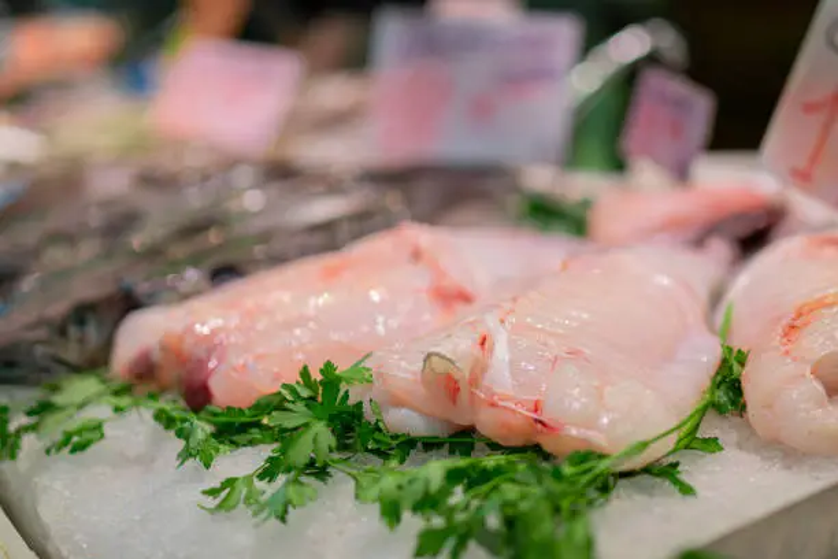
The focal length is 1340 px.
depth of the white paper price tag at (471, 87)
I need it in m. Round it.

Around 0.96 m.

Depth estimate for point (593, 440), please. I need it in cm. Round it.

About 56 cm from the camera.

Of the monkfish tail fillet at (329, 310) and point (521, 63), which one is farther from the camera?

Point (521, 63) lies farther out.

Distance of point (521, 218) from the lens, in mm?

I'd estimate 857 mm.

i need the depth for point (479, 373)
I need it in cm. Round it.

Looks like 58 cm.

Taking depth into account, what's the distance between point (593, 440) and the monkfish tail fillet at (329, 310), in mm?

Roughly 155 mm in a straight line.

